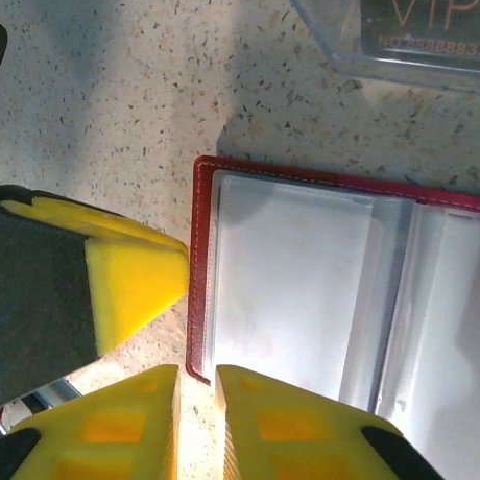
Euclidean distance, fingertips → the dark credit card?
About 109 mm
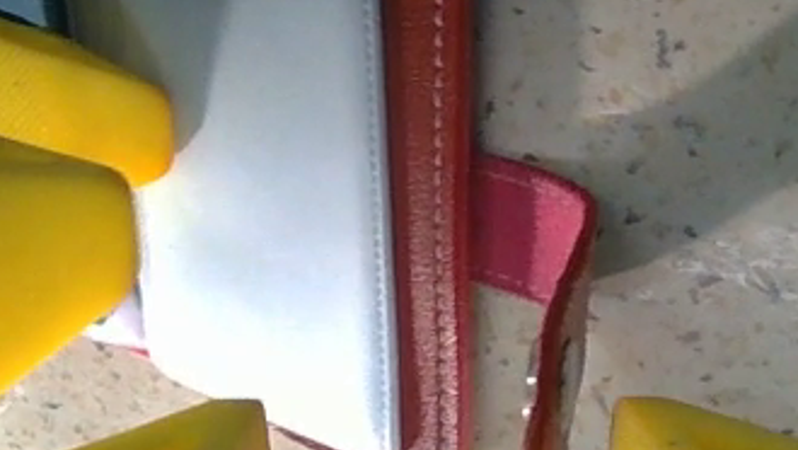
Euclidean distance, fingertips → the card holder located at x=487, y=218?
About 51 mm
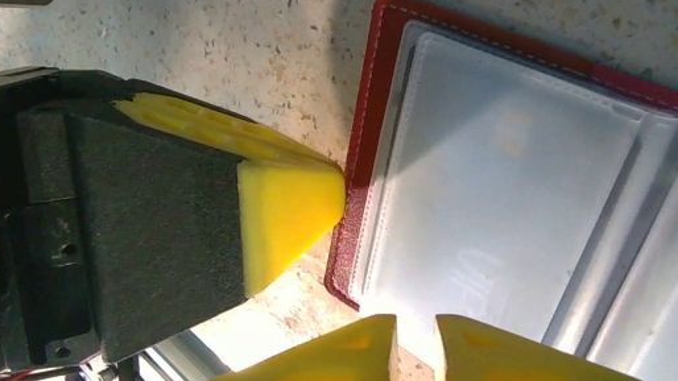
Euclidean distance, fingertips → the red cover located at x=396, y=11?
About 84 mm
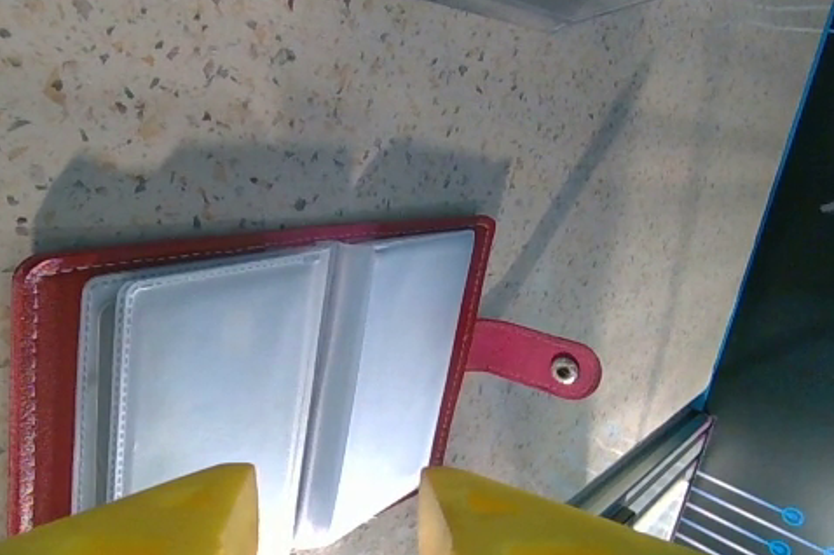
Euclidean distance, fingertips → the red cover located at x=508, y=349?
About 168 mm
